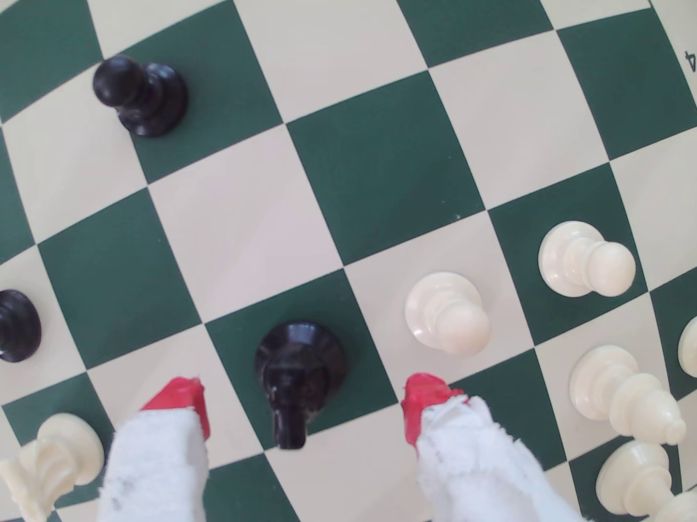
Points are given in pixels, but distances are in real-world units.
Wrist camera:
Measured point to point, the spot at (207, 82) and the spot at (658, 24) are 127 mm apart.
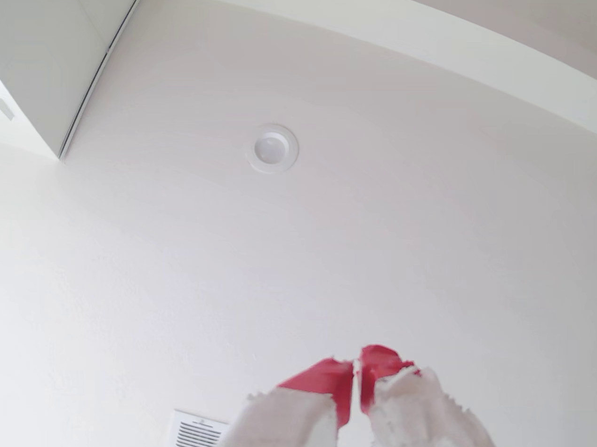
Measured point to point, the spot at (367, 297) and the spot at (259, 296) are 157 mm apart.
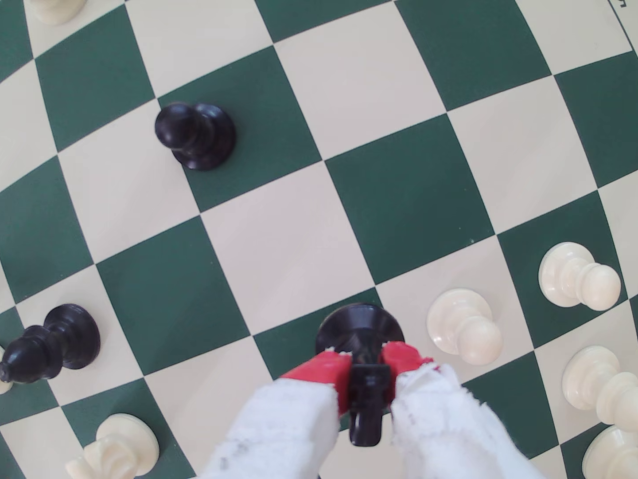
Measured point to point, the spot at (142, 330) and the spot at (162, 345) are 8 mm apart.
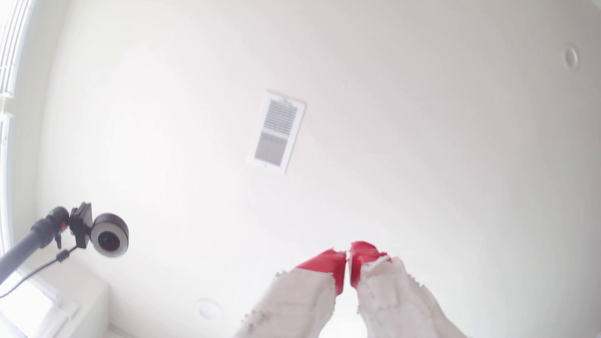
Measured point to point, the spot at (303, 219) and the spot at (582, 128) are 1142 mm apart.
